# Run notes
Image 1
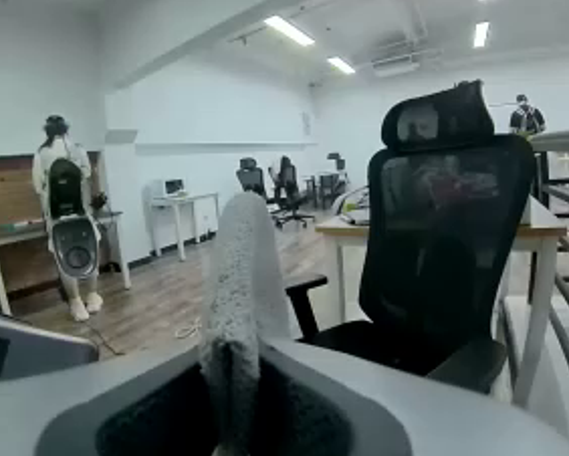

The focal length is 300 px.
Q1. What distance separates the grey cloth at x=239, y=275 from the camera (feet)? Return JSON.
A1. {"value_ft": 0.3}

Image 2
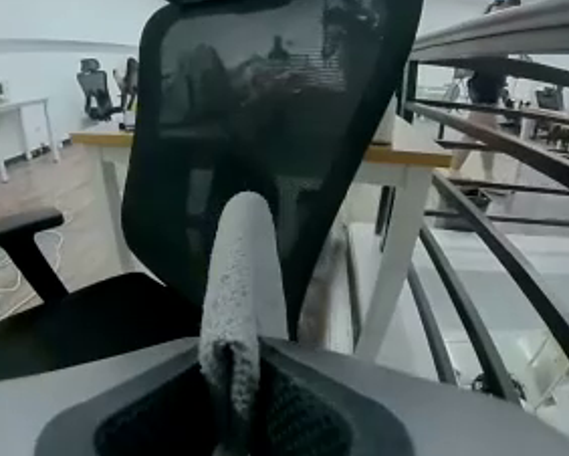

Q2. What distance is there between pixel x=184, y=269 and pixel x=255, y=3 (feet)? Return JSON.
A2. {"value_ft": 1.4}

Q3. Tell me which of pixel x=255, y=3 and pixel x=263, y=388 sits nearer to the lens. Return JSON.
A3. {"value": "pixel x=263, y=388"}

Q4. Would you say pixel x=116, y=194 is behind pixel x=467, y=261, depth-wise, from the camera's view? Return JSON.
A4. {"value": false}

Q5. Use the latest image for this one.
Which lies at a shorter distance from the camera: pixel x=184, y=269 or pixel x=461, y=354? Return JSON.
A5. {"value": "pixel x=184, y=269"}

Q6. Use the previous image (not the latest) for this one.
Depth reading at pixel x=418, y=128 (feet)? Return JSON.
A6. {"value_ft": 2.7}

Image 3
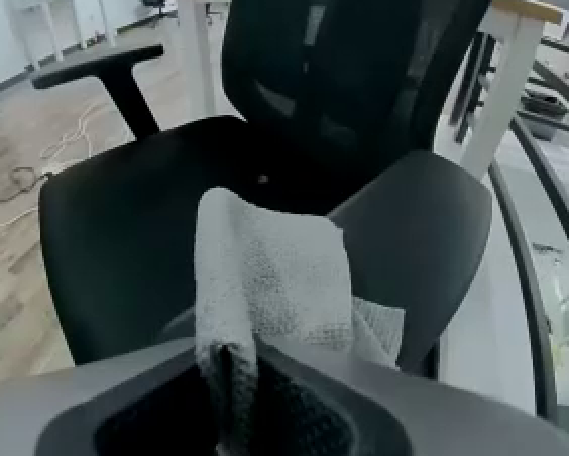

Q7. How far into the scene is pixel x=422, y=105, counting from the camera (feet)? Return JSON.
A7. {"value_ft": 1.1}

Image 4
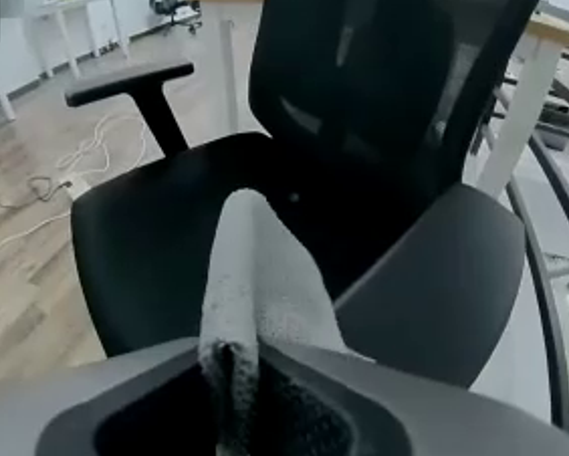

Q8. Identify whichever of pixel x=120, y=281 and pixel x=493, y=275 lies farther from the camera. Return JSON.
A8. {"value": "pixel x=120, y=281"}

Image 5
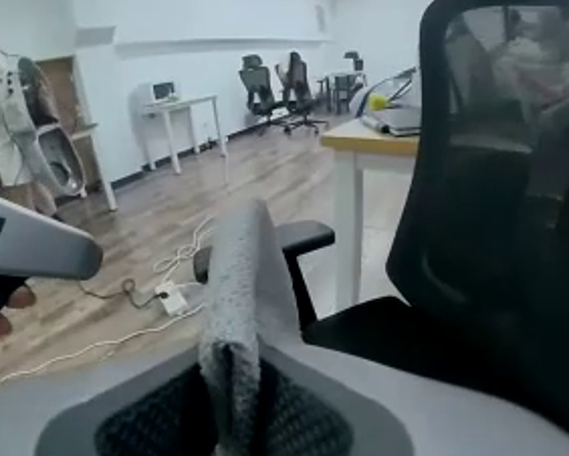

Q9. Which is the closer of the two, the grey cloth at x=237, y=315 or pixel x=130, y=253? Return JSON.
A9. {"value": "grey cloth at x=237, y=315"}

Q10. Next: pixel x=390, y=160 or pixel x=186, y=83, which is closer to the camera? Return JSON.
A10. {"value": "pixel x=390, y=160"}

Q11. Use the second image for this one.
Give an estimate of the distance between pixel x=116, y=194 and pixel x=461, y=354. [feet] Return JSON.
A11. {"value_ft": 3.6}

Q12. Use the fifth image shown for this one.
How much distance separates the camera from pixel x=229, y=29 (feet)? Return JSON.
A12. {"value_ft": 11.5}

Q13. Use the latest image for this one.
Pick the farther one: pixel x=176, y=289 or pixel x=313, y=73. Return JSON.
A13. {"value": "pixel x=313, y=73"}

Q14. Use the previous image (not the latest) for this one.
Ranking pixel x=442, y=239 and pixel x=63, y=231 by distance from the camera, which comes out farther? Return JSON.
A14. {"value": "pixel x=63, y=231"}

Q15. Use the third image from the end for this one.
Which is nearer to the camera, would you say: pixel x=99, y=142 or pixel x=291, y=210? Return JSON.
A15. {"value": "pixel x=291, y=210"}

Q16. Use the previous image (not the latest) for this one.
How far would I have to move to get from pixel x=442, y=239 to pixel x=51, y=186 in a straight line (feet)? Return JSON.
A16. {"value_ft": 5.2}

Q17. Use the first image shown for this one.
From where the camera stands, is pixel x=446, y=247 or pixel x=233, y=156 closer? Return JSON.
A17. {"value": "pixel x=446, y=247"}

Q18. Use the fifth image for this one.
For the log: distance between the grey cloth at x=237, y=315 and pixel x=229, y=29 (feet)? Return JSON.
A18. {"value_ft": 14.4}

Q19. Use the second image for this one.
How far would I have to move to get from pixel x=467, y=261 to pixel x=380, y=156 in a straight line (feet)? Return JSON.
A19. {"value_ft": 3.7}

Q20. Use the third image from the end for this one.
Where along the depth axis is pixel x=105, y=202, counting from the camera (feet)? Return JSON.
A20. {"value_ft": 1.4}

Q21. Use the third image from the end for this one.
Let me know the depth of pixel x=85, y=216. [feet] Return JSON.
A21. {"value_ft": 1.3}

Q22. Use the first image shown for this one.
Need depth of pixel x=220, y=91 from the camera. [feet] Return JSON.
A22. {"value_ft": 14.2}

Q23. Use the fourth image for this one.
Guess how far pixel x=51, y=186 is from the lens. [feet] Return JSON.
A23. {"value_ft": 3.9}

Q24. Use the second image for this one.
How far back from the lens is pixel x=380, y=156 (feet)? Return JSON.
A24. {"value_ft": 1.7}

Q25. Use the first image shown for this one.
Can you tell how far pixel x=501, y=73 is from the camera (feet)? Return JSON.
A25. {"value_ft": 15.3}

